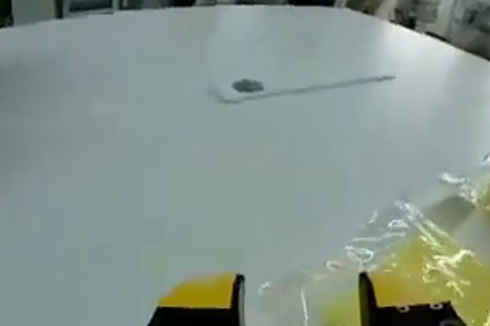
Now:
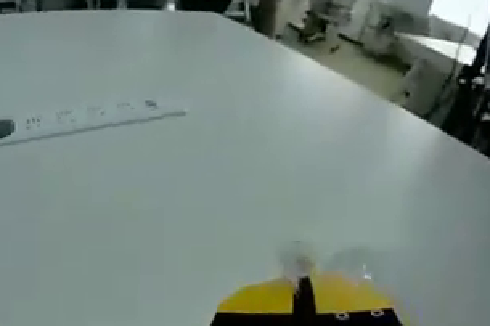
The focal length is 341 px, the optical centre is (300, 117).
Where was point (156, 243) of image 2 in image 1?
[437, 152]
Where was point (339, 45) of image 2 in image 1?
hidden
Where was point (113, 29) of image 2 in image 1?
[277, 19]
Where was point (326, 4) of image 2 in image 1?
[413, 1]
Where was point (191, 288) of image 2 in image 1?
[475, 176]
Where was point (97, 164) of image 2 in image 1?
[357, 107]
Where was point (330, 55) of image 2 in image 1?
hidden
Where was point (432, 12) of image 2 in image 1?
out of view
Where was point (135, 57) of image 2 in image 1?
[317, 39]
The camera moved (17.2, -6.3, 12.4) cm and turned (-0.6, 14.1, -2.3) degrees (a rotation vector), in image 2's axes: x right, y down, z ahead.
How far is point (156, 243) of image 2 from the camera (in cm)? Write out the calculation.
Same point in image 1: (437, 152)
Lens distortion: too large to triangulate
Depth ≈ 24.3 cm
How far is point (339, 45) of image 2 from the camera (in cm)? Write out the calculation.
Same point in image 1: hidden, so can't triangulate
Depth ≈ 468.6 cm
